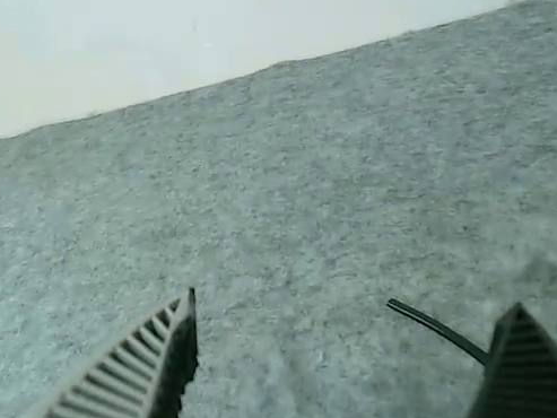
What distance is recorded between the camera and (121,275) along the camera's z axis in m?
0.32

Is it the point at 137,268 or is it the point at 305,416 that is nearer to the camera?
the point at 305,416

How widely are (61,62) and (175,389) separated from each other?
1.439 ft

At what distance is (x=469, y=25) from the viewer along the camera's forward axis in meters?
0.40

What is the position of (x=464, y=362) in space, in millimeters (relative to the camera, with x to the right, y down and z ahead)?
(77, 63, 215)

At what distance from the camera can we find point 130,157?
16.36 inches

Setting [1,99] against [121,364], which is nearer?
[121,364]

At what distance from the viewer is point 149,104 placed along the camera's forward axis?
474 mm

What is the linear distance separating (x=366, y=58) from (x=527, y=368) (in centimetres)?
35.5

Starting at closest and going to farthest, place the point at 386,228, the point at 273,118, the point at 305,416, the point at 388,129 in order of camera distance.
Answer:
the point at 305,416, the point at 386,228, the point at 388,129, the point at 273,118

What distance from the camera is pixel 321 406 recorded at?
21.8cm

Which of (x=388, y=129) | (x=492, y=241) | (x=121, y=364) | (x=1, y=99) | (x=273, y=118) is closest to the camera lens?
(x=121, y=364)

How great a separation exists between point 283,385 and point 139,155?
251 mm

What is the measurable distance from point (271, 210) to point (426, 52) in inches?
7.19

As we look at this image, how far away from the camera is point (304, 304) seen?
0.850 feet

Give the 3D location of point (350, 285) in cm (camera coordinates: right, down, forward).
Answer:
(3.6, 3.9, 26.0)

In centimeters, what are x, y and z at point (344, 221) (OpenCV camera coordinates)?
(3.7, 0.7, 29.2)

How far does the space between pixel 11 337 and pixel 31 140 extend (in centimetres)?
25.5

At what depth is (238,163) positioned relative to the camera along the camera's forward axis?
363mm

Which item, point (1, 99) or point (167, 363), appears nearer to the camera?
point (167, 363)

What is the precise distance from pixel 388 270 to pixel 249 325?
7.6 cm

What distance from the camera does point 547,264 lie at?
0.24 m

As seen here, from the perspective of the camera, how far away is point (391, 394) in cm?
21.4
